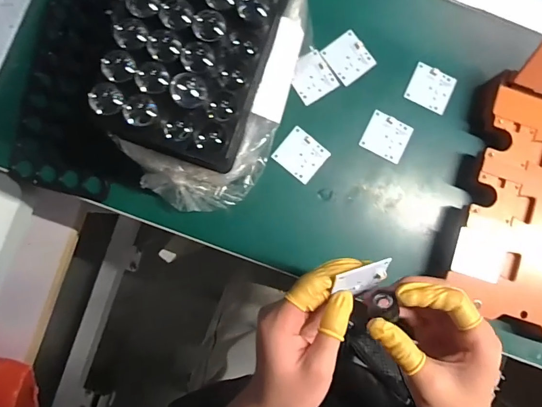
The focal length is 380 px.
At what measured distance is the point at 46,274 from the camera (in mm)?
596

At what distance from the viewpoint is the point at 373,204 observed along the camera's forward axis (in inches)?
16.05

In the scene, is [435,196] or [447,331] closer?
[447,331]

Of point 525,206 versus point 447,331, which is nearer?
point 447,331

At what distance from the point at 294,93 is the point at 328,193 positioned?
11.3 cm

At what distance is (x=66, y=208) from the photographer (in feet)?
1.998

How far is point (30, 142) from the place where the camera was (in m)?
0.399

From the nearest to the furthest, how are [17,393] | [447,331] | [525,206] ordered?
[447,331], [525,206], [17,393]

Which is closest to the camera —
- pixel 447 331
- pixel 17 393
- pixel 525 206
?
pixel 447 331

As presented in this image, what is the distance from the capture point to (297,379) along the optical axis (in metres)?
0.269

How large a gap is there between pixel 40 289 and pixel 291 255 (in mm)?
422

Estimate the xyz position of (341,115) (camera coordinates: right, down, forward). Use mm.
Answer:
(78, -96, 415)

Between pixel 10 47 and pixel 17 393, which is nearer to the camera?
pixel 10 47

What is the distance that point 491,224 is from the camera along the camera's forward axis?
0.375 metres

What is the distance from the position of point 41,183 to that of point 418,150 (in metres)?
0.403

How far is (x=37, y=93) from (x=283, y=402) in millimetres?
379

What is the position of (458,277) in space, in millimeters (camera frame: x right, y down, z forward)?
(184, 72, 370)

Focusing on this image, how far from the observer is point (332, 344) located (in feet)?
0.910

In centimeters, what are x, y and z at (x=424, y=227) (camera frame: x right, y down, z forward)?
(16.7, 2.6, 41.1)

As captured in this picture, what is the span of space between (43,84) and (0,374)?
428 mm

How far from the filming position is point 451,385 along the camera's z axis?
0.266 meters

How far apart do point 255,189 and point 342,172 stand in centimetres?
9.5

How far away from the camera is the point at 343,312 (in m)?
0.282
